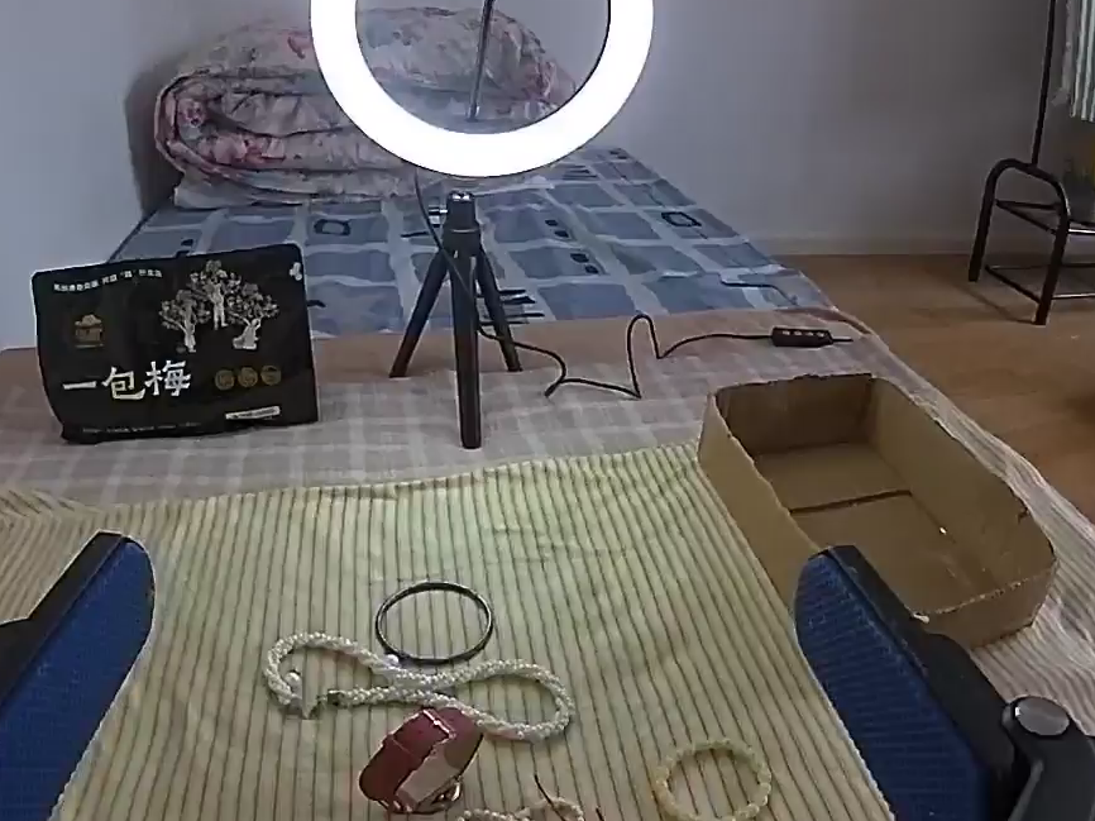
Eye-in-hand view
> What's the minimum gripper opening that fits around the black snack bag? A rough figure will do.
15 centimeters
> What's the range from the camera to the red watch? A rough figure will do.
33 centimeters
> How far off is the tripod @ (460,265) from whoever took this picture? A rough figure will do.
65 centimeters
